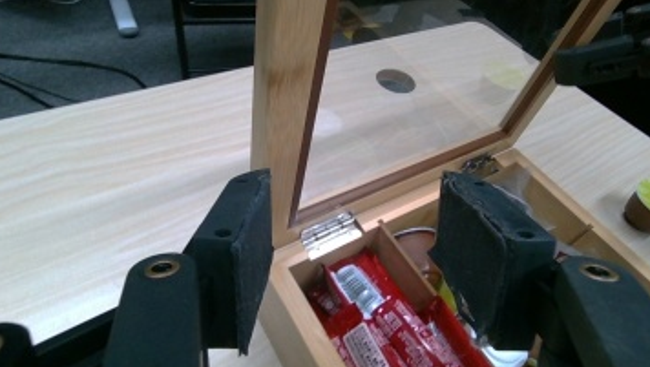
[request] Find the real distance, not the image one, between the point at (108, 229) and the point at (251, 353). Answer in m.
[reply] Straight line: 0.144 metres.
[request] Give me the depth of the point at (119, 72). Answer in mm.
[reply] About 1360 millimetres.
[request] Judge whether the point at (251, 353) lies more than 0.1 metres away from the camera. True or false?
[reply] True.
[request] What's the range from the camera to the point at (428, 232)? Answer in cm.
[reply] About 26.9 centimetres from the camera.
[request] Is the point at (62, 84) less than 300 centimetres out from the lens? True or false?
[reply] True.
